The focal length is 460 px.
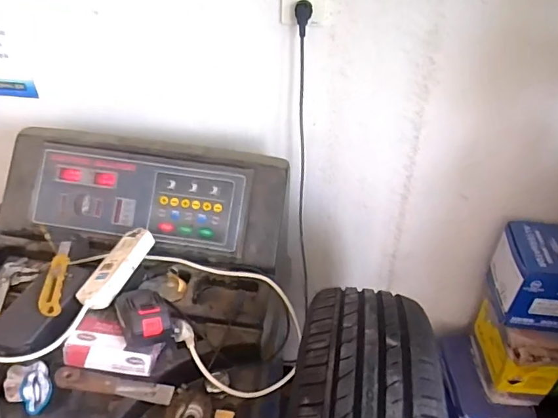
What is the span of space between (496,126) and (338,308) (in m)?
0.602

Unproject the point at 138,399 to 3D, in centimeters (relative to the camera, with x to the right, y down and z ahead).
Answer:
(-22.8, 31.1, 76.6)

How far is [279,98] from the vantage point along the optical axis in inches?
39.62

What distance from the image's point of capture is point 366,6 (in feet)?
2.822

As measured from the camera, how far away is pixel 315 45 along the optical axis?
3.012ft

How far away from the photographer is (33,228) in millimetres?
952

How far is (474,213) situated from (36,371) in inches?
39.85

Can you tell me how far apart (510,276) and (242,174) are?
25.48 inches

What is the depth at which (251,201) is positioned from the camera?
0.930 meters

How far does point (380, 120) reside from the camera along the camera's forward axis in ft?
3.273

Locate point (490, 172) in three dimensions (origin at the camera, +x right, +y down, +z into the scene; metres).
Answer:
(0.517, -0.089, 1.113)

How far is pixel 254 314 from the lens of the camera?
846 mm

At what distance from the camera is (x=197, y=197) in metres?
0.943

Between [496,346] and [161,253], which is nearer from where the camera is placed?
[161,253]

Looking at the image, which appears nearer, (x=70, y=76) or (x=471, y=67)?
(x=471, y=67)

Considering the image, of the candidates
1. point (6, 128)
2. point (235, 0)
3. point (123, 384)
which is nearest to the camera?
point (123, 384)

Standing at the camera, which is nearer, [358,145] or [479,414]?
[358,145]

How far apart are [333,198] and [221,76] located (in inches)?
15.38

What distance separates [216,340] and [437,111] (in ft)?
2.201

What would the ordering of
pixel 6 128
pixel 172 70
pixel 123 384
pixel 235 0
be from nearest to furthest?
pixel 123 384 → pixel 235 0 → pixel 172 70 → pixel 6 128

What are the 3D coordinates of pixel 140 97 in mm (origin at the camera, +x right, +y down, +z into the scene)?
(-314, -254, 1067)

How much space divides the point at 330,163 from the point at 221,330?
45.7cm

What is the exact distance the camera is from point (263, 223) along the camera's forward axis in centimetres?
92.4
